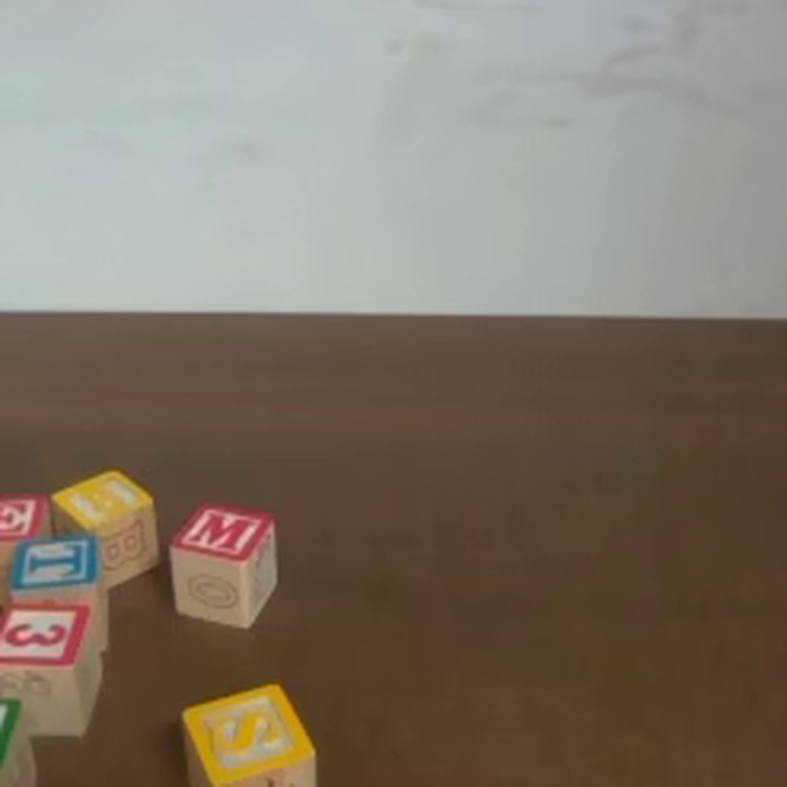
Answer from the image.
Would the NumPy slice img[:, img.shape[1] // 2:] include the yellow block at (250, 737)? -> No.
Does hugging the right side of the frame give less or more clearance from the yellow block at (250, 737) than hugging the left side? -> More.
